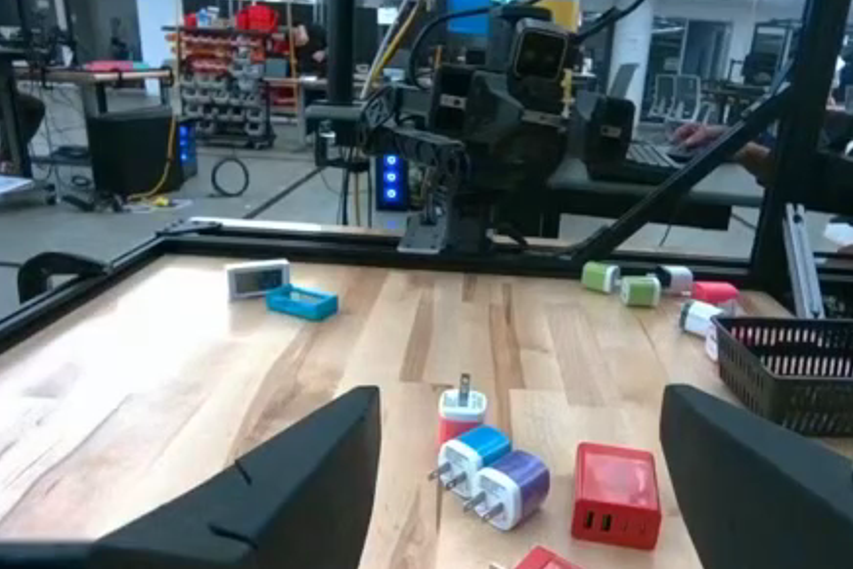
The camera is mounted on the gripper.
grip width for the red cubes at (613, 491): 4.5 cm.
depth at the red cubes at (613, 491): 33.5 cm.
